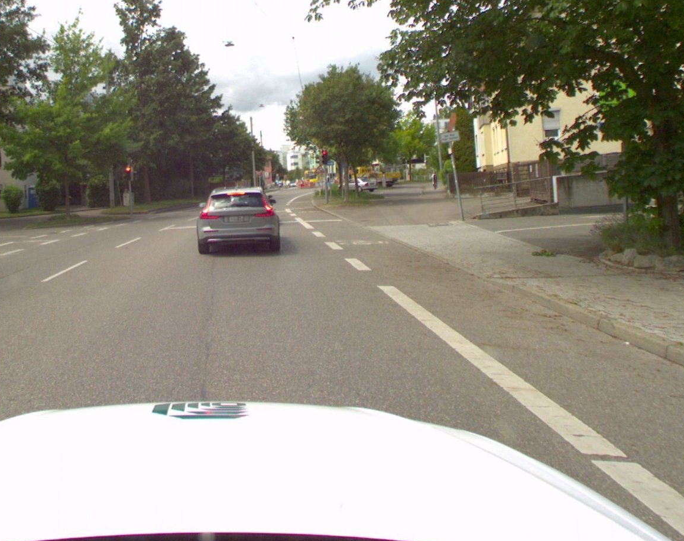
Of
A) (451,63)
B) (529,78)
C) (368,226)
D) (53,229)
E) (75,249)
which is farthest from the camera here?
(53,229)

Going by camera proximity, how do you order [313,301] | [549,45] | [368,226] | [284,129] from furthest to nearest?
1. [284,129]
2. [368,226]
3. [549,45]
4. [313,301]

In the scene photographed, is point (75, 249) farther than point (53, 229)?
No

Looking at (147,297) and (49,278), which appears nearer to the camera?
(147,297)

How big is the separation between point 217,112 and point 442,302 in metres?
50.2

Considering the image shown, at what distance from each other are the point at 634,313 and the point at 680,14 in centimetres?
519

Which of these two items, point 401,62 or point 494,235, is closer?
point 401,62

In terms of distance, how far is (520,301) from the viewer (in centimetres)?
842

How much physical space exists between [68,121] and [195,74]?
90.5ft

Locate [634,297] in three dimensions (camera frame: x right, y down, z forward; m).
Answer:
(3.40, 0.25, 8.33)

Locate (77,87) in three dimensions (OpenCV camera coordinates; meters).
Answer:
(-14.58, -9.85, 28.55)

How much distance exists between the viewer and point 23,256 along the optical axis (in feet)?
47.0

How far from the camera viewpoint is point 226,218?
39.9ft

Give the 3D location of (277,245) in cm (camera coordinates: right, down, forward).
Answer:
(-151, -54, 1307)

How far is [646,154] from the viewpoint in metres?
11.1

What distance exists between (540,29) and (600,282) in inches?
171

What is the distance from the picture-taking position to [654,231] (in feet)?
36.7

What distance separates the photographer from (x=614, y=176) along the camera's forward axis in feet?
35.5

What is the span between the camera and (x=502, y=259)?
477 inches

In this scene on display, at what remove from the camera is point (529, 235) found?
1550 cm

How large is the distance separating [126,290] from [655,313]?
21.7 feet

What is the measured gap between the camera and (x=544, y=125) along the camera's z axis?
31.2 meters

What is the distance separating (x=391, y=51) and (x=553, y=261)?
4744 mm
